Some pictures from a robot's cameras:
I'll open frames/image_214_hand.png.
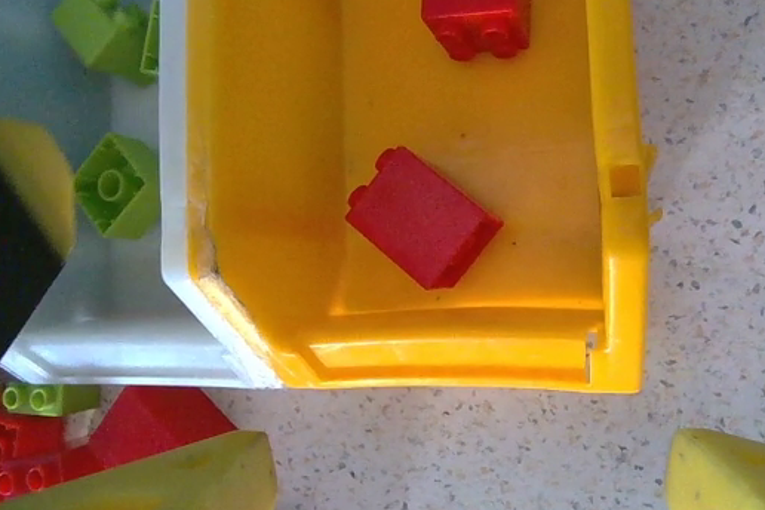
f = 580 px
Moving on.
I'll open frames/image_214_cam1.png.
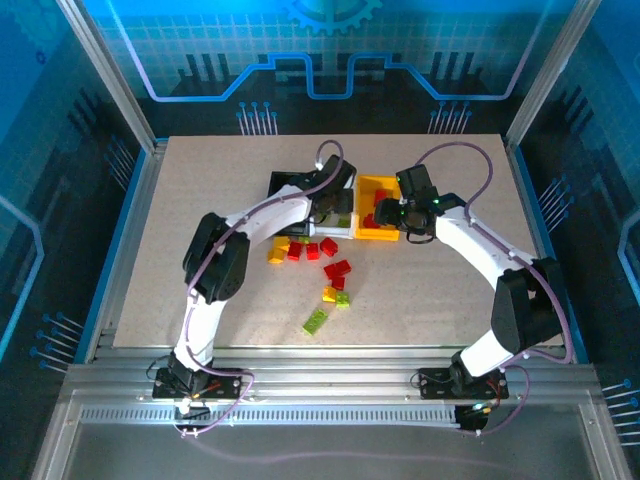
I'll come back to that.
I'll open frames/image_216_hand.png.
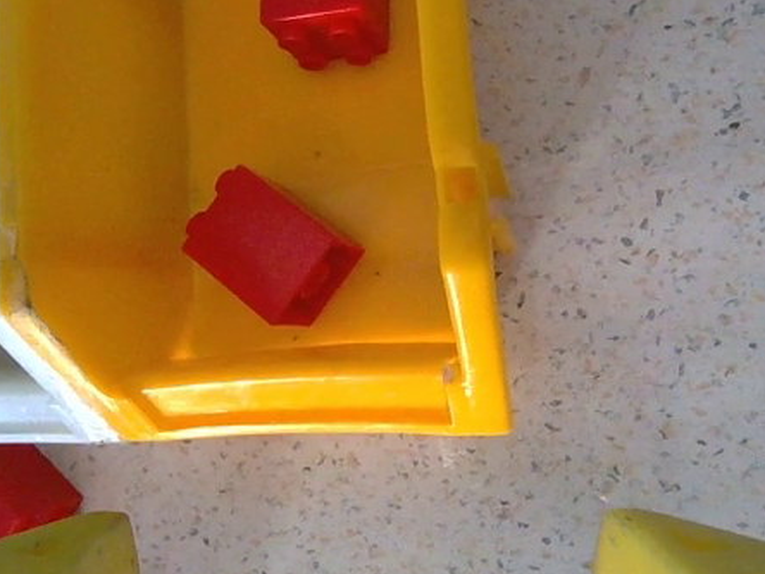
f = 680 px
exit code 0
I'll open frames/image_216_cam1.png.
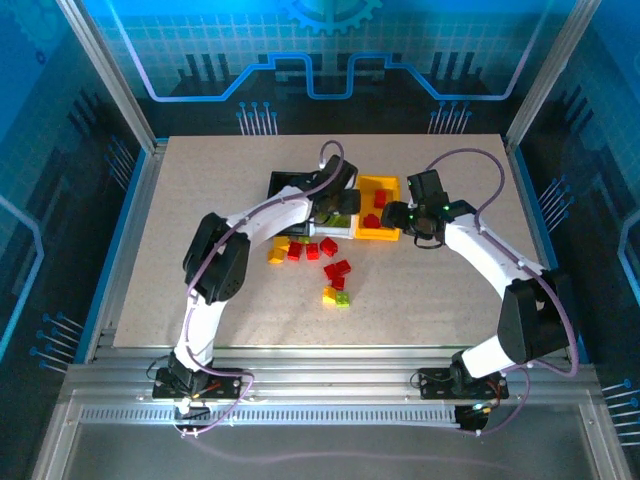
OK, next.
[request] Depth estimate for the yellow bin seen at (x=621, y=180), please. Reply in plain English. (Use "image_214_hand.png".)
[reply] The camera depth at the yellow bin seen at (x=621, y=180) is 13.1 cm.
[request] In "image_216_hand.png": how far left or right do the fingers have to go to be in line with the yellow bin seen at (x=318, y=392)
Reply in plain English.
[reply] Measured sideways from the fingers, the position of the yellow bin seen at (x=318, y=392) is 1.2 cm left.
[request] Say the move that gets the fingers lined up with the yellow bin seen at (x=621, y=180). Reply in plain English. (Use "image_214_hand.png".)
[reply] Getting the TCP in line with the yellow bin seen at (x=621, y=180) takes 3.5 cm right and 2.7 cm up.
